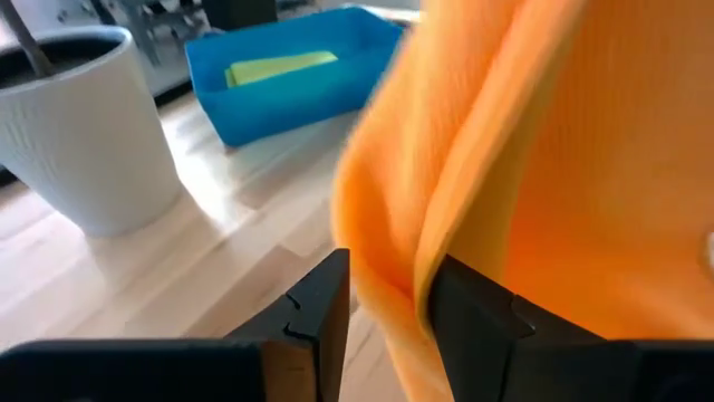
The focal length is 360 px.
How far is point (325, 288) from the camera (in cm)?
7.7
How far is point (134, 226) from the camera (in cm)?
31.4
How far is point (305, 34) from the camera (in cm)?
52.2
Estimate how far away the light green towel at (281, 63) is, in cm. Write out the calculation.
Physical size ≈ 15.4 cm
Opposite edges: (225, 76), (332, 53)
Size in the image = √((332 - 225)² + (76 - 53)²) = 109 px
Distance from the camera = focal length × physical size / size in the image = 360 × 15.4 / 109 = 50.9 cm
